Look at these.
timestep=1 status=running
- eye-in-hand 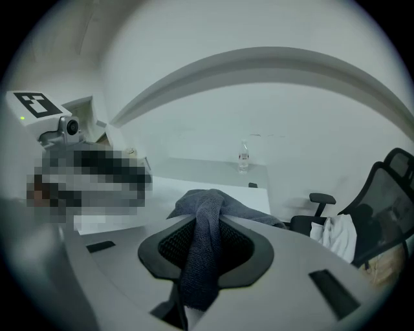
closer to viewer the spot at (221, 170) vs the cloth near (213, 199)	The cloth near (213, 199).
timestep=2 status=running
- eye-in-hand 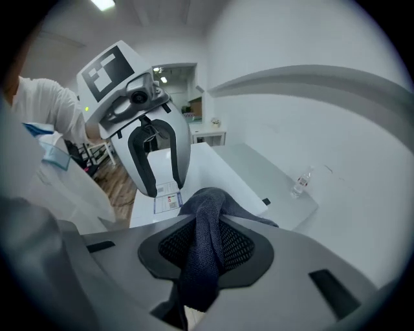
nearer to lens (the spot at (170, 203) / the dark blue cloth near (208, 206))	The dark blue cloth near (208, 206).
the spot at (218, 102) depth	66.6 inches.
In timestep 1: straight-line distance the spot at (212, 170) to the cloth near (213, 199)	24.6 inches.
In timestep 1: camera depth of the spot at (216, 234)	3.5 inches.
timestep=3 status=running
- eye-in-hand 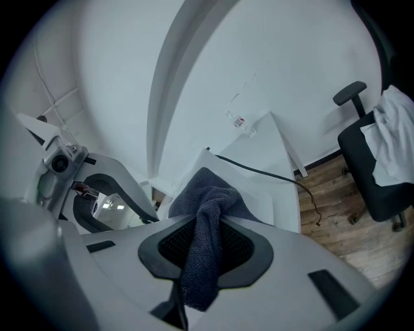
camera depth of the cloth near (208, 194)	4.5 inches.
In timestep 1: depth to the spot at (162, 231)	2.5 inches.
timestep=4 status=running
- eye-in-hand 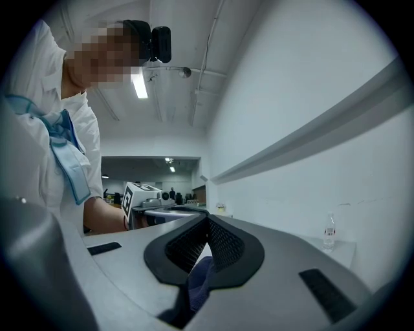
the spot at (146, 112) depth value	91.9 inches.
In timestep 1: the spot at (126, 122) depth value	49.3 inches.
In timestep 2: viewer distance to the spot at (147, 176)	4.5 inches.
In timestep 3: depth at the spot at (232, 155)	27.0 inches.
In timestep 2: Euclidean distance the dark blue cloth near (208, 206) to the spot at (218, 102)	81.5 inches.
